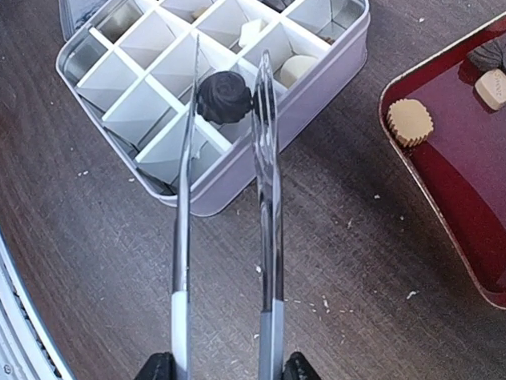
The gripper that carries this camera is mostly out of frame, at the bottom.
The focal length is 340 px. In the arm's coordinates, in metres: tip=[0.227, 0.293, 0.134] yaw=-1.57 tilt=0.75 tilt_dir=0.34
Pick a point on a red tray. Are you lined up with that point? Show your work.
Red tray: at (473, 169)
Where the gripper would land if it went straight down: (285, 320)
Offset right in the picture ≈ 0.137 m
Offset up in the picture ≈ 0.085 m
Picture right, in the arm's axes = (cos(yaw), sin(yaw)) = (cos(-1.57), sin(-1.57)) = (0.001, -1.000)
Picture up, in the arm's axes = (-sin(yaw), cos(yaw)) = (1.000, 0.001)
Move = offset right × picture right + offset up × picture up = 0.137 × (0.001, -1.000) + 0.085 × (1.000, 0.001) = (0.085, -0.137) m
New position = tip + move = (0.227, 0.293) + (0.085, -0.137) = (0.312, 0.156) m
Distance to move = √(0.085² + (-0.137)²) = 0.161 m
Lined up (within 0.02 m)? 0.161 ≥ 0.02, so no
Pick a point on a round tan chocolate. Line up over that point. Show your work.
Round tan chocolate: at (409, 119)
Where the gripper would land if it went straight down: (285, 320)
Offset right in the picture ≈ 0.091 m
Offset up in the picture ≈ 0.116 m
Picture right, in the arm's axes = (cos(yaw), sin(yaw)) = (cos(-1.57), sin(-1.57)) = (0.001, -1.000)
Picture up, in the arm's axes = (-sin(yaw), cos(yaw)) = (1.000, 0.001)
Move = offset right × picture right + offset up × picture up = 0.091 × (0.001, -1.000) + 0.116 × (1.000, 0.001) = (0.116, -0.091) m
New position = tip + move = (0.227, 0.293) + (0.116, -0.091) = (0.343, 0.202) m
Distance to move = √(0.116² + (-0.091)²) = 0.147 m
Lined up before moving (within 0.02 m)? 0.147 ≥ 0.02, so no
